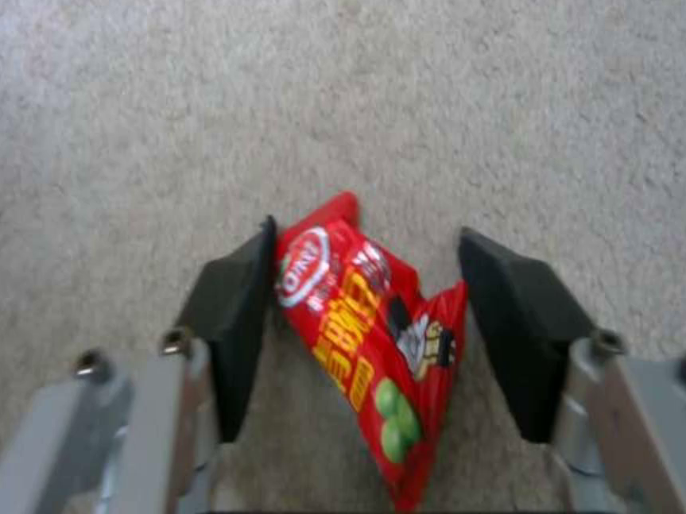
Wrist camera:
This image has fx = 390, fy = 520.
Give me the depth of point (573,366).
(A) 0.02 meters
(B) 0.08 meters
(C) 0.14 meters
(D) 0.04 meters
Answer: (B) 0.08 meters
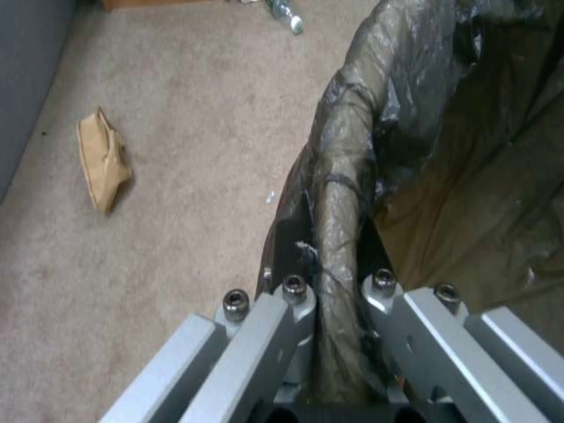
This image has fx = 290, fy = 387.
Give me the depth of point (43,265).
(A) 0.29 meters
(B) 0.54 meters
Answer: (B) 0.54 meters
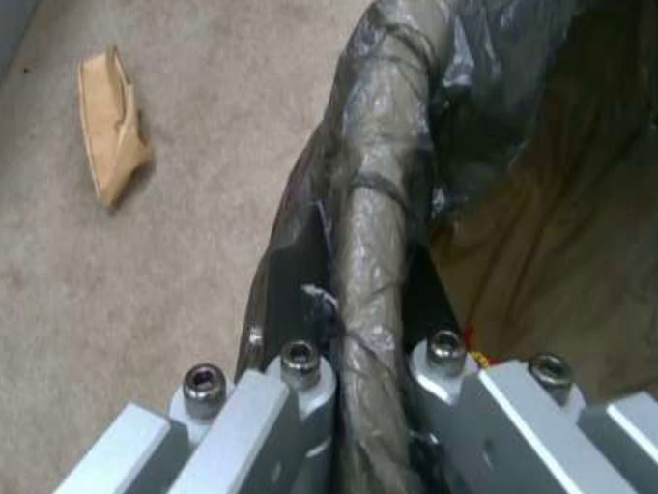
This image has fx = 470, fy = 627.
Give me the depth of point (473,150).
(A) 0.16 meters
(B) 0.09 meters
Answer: (A) 0.16 meters
